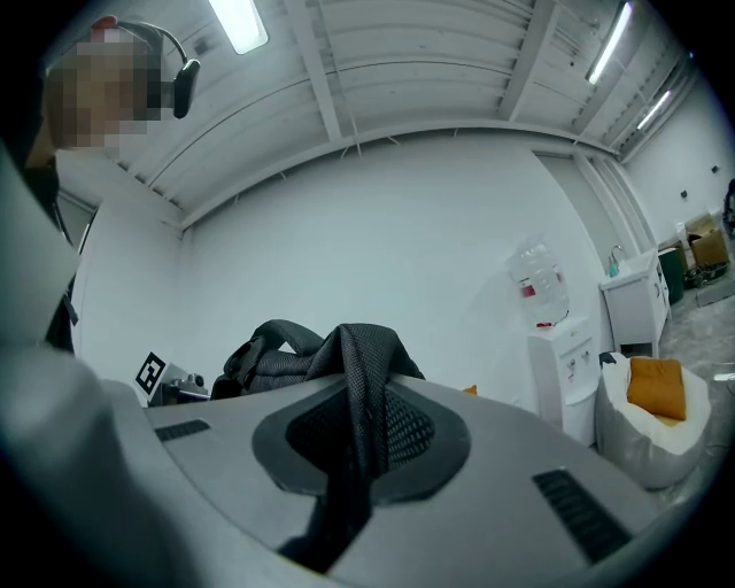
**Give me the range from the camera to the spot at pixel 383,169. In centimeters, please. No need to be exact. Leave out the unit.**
127

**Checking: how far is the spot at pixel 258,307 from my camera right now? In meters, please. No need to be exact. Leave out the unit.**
1.13

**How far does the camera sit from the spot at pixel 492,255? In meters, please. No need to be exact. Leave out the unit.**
1.03

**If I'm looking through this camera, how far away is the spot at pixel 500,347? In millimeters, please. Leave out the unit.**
902

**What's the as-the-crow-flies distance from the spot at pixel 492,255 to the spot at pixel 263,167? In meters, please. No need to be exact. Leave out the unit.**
1.94

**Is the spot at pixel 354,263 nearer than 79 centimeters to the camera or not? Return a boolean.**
false

